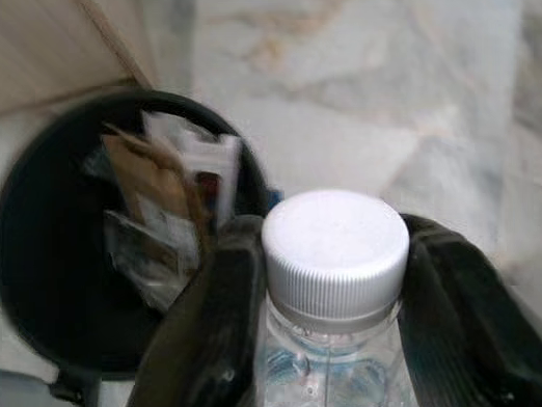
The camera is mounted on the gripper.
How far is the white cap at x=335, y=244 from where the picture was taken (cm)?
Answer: 8.0
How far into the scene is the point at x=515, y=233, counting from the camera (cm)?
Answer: 67.2
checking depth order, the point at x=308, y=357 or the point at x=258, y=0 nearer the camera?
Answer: point at x=308, y=357
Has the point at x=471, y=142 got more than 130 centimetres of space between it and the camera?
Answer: no
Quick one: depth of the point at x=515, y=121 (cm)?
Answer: 71.8
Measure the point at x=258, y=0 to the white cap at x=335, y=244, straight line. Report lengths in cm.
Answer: 83.6
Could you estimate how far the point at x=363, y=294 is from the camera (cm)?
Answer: 7.6
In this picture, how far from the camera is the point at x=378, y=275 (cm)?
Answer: 7.6
